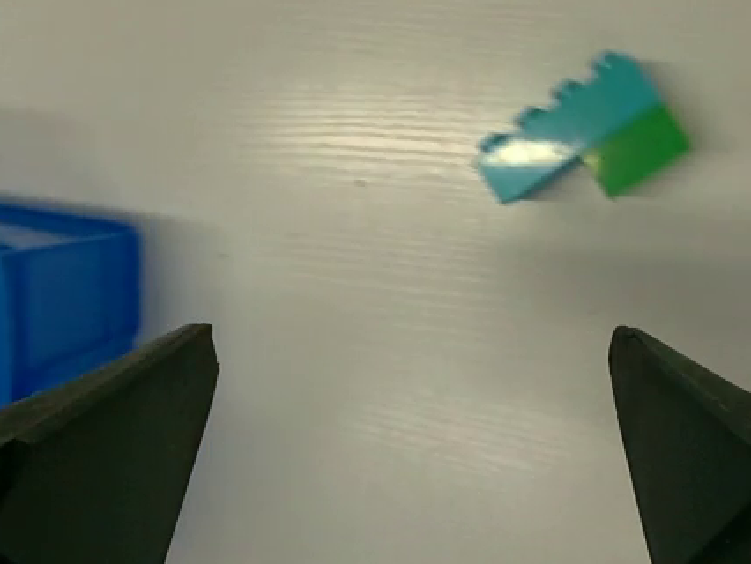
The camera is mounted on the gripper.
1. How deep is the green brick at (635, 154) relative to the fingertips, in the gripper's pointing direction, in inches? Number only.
3.6
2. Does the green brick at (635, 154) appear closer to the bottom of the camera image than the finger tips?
no
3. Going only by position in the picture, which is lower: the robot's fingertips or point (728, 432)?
point (728, 432)
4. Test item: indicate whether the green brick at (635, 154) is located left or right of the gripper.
right
